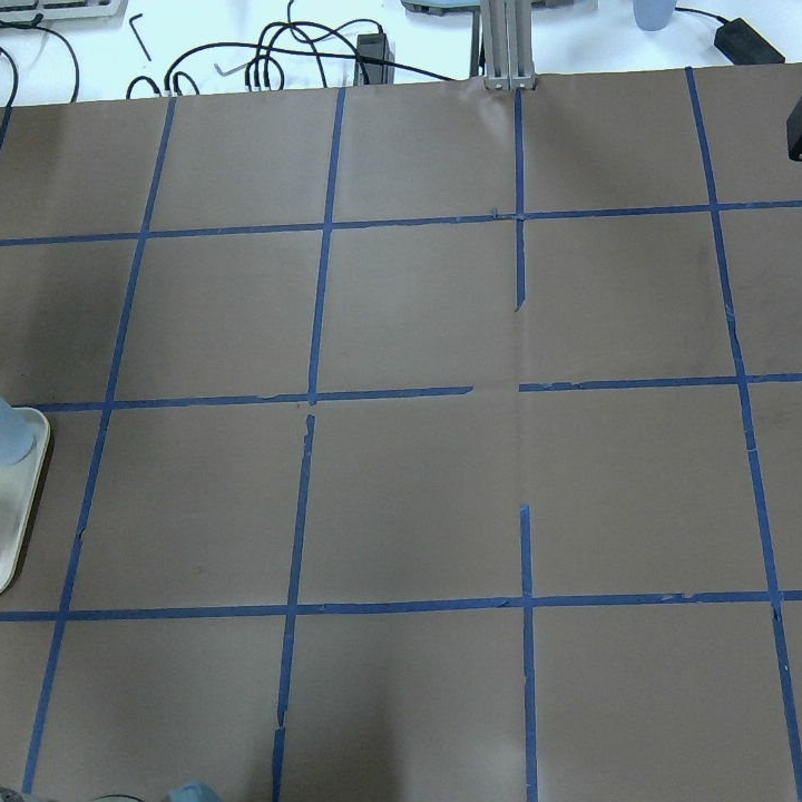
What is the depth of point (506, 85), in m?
1.05
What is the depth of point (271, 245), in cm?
99.0
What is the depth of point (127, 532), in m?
0.84
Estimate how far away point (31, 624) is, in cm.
80.3
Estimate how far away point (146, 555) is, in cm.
82.9
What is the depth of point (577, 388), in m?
0.88
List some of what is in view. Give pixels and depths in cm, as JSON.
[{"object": "black power adapter", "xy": [735, 40], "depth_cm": 116.4}, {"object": "blue cup on desk", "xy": [649, 15], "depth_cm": 118.3}]
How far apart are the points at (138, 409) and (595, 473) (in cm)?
52.9
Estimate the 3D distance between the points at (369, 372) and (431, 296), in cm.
12.2
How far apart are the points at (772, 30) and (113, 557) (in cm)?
117.0
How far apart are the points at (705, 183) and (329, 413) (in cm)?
55.0
